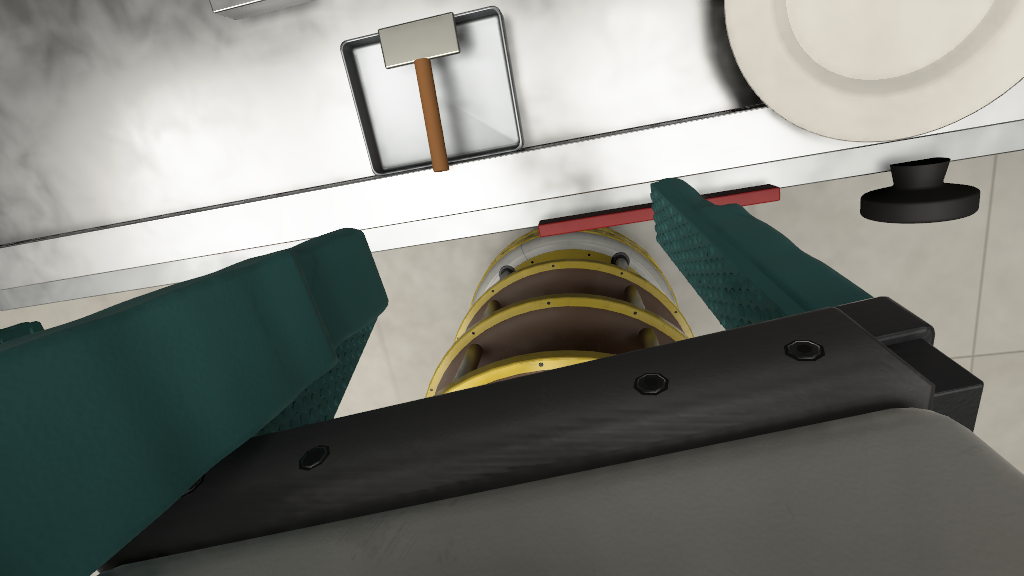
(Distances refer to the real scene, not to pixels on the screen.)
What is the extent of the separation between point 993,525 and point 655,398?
0.03 metres

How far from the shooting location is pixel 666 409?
63mm

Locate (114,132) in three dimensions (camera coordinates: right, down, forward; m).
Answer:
(-0.448, -0.175, 0.550)

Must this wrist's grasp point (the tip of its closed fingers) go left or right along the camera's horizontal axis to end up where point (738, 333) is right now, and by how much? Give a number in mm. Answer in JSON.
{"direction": "right", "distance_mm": 35}

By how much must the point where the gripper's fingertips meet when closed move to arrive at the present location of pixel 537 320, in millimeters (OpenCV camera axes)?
(46, 70, 659)

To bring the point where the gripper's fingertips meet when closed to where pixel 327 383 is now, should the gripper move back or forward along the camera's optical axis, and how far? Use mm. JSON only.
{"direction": "back", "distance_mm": 44}

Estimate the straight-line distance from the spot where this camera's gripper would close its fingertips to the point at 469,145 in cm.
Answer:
35.2

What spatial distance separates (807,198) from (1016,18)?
1074 mm

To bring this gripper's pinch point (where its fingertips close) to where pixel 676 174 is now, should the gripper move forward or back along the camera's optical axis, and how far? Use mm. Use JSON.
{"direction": "forward", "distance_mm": 273}

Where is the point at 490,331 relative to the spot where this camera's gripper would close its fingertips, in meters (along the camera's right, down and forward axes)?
(-0.036, 0.091, 0.676)

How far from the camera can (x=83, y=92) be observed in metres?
0.54

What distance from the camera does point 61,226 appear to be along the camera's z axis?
23.50 inches

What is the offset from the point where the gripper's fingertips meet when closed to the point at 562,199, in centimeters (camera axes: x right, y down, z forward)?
(5.6, -8.1, 34.2)

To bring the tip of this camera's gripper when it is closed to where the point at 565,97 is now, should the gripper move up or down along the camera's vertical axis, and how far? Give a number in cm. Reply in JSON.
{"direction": "up", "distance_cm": 17.5}

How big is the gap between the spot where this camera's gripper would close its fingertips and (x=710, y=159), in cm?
34.0

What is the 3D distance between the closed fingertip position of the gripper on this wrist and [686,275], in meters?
0.07

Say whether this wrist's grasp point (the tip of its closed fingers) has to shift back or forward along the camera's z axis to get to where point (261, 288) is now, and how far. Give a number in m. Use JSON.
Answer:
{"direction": "back", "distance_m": 0.100}

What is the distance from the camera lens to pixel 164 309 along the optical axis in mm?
67

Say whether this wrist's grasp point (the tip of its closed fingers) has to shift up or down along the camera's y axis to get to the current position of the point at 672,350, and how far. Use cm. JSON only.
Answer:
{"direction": "down", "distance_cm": 2.4}
